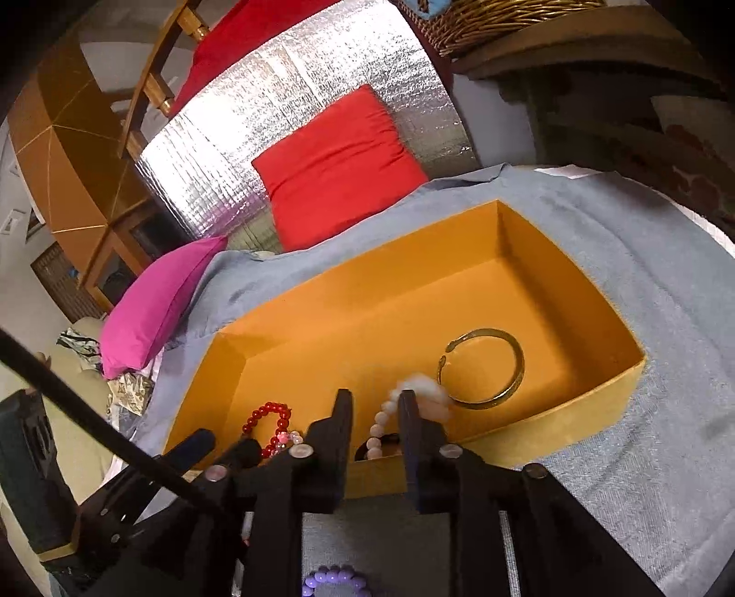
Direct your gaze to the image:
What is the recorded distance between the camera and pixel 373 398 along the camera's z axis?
0.218 m

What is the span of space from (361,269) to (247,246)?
816 millimetres

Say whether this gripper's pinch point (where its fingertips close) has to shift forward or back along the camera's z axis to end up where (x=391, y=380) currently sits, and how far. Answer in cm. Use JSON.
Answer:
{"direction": "forward", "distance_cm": 9.3}

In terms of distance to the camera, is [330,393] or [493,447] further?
[330,393]

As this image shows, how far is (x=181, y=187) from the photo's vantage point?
72.9 centimetres

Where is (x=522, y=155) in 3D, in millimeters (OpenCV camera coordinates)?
(487, -547, 704)

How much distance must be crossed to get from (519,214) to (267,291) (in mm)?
426

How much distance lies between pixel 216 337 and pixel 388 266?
23.8 cm

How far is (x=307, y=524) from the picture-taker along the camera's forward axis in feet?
0.531

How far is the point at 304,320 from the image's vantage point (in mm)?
316

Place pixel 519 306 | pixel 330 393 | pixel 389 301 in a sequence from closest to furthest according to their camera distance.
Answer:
pixel 519 306 → pixel 330 393 → pixel 389 301

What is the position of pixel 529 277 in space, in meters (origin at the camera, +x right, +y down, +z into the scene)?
(0.133, -0.040, 0.211)

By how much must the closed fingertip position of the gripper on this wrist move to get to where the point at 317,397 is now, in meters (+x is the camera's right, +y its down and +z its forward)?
(-0.052, 0.030, 0.121)

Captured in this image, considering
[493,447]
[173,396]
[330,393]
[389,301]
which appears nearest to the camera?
[493,447]

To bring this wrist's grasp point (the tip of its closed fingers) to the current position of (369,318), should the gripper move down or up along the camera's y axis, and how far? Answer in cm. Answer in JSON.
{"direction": "up", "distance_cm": 4.2}

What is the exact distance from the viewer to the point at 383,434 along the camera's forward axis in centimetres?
17.8

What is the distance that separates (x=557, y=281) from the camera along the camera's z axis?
0.525ft

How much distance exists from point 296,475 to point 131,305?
0.646 m

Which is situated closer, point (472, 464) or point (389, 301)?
point (472, 464)

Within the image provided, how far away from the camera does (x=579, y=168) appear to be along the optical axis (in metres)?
0.316

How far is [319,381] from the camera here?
26.5 cm

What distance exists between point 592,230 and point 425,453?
27.1 cm

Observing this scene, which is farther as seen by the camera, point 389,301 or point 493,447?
point 389,301

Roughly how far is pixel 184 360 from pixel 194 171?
2.147 ft

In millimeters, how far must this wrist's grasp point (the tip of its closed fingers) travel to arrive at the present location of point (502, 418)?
85

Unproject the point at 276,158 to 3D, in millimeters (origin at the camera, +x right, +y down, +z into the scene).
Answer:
(-274, -473, 672)

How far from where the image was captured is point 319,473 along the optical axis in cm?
7.3
